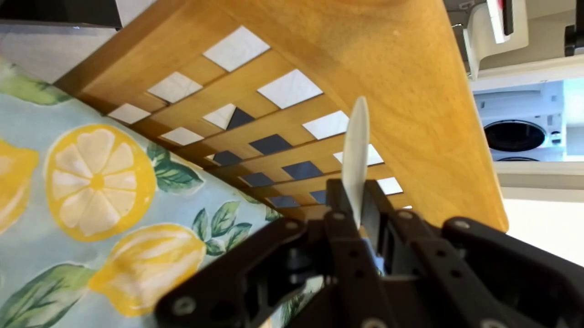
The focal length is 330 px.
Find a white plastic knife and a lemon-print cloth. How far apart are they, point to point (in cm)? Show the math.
White plastic knife: at (353, 170), depth ≈ 16.5 cm
Lemon-print cloth: at (120, 219), depth ≈ 24.2 cm
Difference across the image ≈ 15.9 cm
Depth difference = 24.2 − 16.5 = 7.7 cm
Straight-line distance = √(difference across the image² + depth difference²) = √(15.9² + 7.7²) = 17.7 cm
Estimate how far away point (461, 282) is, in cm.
8.6
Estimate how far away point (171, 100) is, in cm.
26.2
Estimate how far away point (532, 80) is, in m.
2.999
